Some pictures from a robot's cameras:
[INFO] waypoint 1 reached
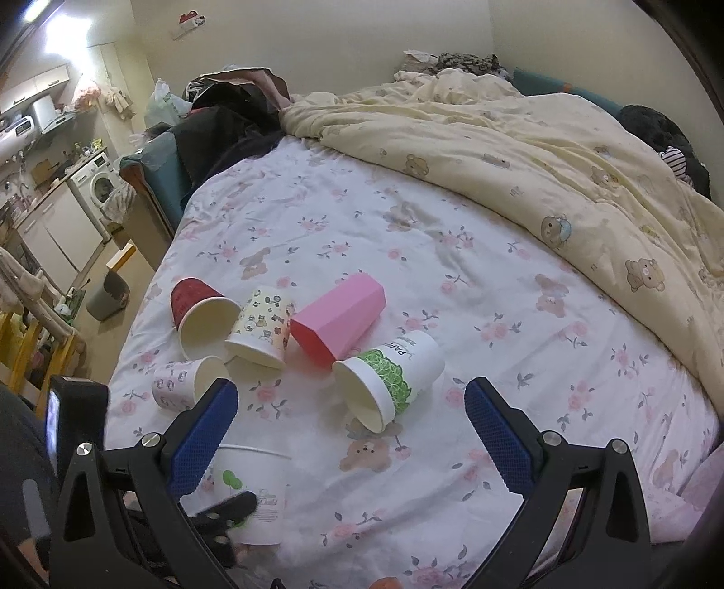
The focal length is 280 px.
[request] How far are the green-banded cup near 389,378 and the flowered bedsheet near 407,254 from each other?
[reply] 22.9 cm
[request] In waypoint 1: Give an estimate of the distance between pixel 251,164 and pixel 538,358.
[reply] 79.4 cm
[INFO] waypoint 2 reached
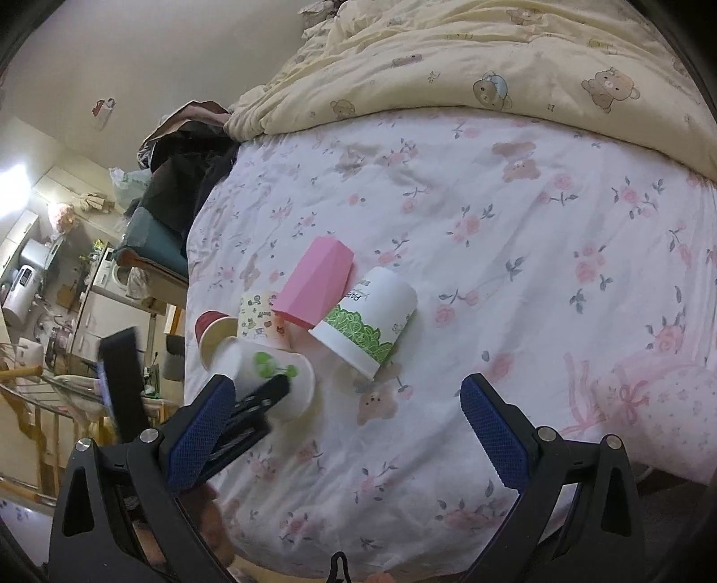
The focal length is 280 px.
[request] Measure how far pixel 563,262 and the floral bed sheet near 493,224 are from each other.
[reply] 7.8 cm
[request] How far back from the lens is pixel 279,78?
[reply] 92.5 cm
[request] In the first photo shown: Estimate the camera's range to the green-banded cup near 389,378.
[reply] 20.8 cm
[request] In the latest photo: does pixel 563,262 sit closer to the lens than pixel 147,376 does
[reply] yes
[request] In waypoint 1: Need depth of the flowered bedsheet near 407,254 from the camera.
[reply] 39.1 cm
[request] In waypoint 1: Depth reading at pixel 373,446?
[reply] 22.5 cm
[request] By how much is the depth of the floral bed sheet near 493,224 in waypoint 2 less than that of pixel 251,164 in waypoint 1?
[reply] 46.4 cm
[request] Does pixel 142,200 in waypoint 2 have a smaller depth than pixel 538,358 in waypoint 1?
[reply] no
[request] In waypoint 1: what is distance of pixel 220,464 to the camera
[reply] 22.4 cm
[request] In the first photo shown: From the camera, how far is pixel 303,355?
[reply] 30.5 cm
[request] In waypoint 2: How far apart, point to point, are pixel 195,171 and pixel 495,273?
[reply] 112.6 cm
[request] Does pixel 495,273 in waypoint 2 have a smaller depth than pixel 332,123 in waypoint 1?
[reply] yes
